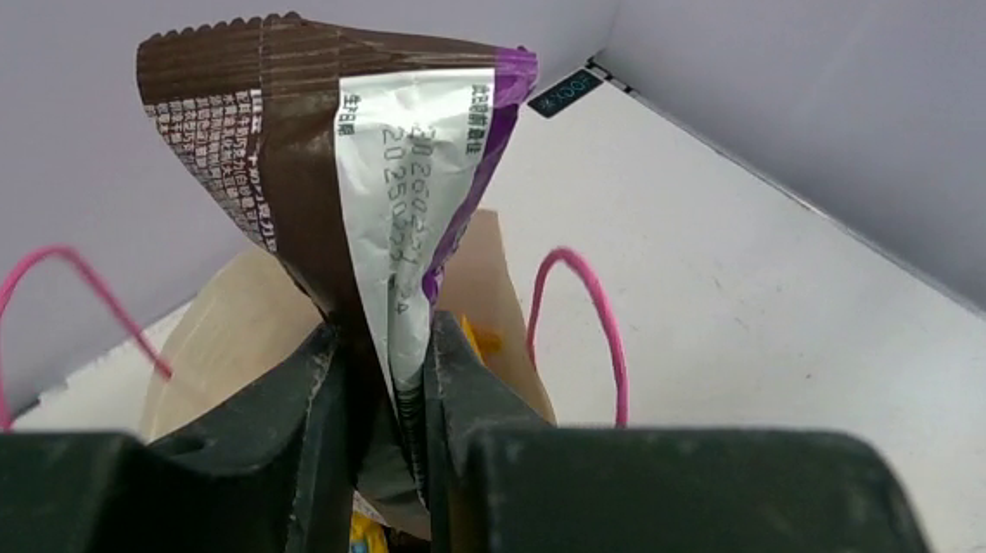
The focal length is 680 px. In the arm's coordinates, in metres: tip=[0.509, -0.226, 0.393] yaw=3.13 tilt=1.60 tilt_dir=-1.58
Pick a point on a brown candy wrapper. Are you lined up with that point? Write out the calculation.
Brown candy wrapper: at (334, 156)
Spot straight below the gripper: (395, 324)
Gap right in the image ≈ -0.012 m
Gap up in the image ≈ -0.010 m, ignoring height (the point only appears above the landing spot because of the viewpoint)
Image right, in the arm's axes = (cos(yaw), sin(yaw)) = (cos(3.13), sin(3.13)) = (-1.000, 0.012)
Image up, in the arm's axes = (-sin(yaw), cos(yaw)) = (-0.012, -1.000)
Move = gap right × image right + gap up × image up = -0.012 × (-1.000, 0.012) + (-0.010) × (-0.012, -1.000) = (0.012, 0.010) m
Goal = tip + move = (0.509, -0.226) + (0.012, 0.010) = (0.521, -0.216) m
Length of the move = √(0.012² + 0.010²) = 0.016 m
Lined up (within 0.02 m)? 0.016 < 0.02, so yes
